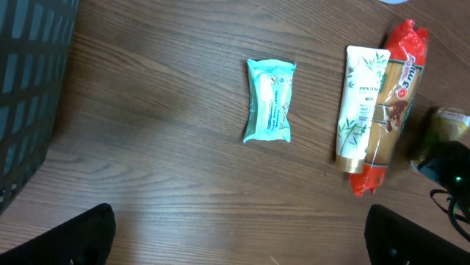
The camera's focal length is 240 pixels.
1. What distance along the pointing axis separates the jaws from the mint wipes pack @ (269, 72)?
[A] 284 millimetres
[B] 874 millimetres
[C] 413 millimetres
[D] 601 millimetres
[A] 284 millimetres
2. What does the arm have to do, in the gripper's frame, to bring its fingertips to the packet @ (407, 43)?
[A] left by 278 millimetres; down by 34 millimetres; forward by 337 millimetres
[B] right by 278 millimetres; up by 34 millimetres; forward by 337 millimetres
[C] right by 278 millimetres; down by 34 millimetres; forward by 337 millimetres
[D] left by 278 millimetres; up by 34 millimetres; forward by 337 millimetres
[B] right by 278 millimetres; up by 34 millimetres; forward by 337 millimetres
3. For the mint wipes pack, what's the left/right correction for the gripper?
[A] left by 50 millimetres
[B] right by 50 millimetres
[B] right by 50 millimetres
